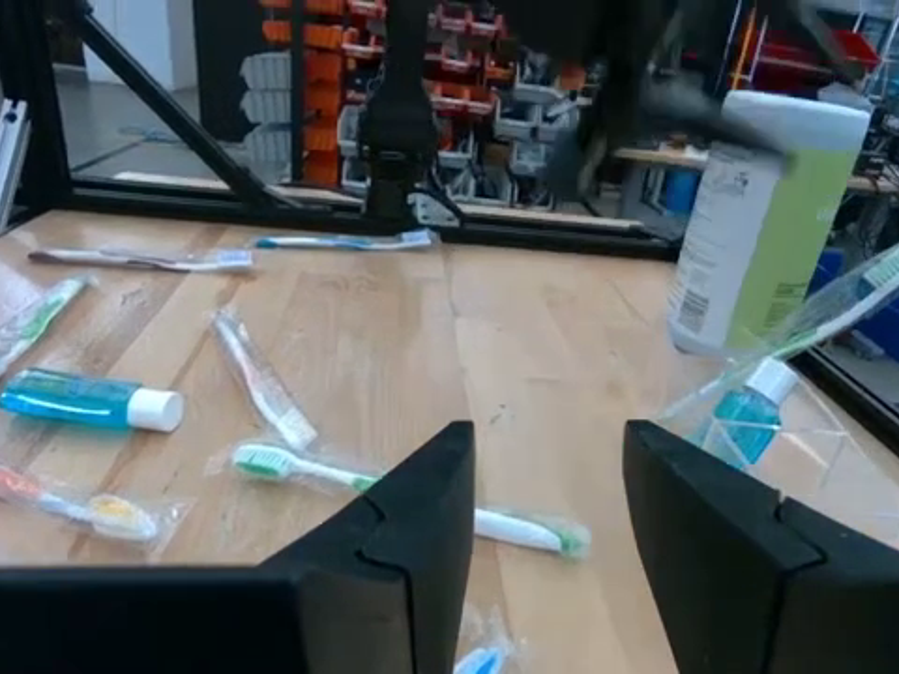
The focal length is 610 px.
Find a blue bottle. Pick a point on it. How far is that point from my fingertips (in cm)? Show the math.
Where the fingertips would meet: at (547, 443), depth ≈ 10.9 cm
Blue bottle: at (44, 394), depth ≈ 33.3 cm
Forward = object depth − fingertip depth = 33.3 − 10.9 = 22.4 cm
Right of the fingertips ≈ -25.8 cm
Down from the fingertips ≈ 1.1 cm
Distance = √(forward² + right² + down²) = √(22.4² + (-25.8)² + 1.1²) = 34.2 cm
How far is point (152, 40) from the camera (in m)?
4.23
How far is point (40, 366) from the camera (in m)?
0.38
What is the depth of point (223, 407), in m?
0.37
